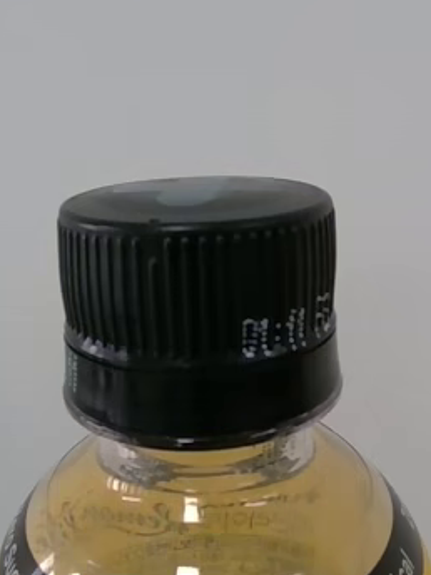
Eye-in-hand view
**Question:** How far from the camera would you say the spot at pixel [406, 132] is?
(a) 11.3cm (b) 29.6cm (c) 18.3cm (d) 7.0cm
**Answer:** (b)

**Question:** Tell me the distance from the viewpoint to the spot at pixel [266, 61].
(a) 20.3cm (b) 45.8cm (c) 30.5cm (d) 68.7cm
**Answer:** (c)

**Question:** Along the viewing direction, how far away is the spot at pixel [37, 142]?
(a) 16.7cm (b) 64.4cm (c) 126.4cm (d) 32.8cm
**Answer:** (d)

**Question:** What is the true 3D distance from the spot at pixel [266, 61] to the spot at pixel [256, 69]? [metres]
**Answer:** 0.006m.

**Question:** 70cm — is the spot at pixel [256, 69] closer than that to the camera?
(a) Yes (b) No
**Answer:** (a)

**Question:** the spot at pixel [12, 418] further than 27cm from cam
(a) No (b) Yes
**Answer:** (b)

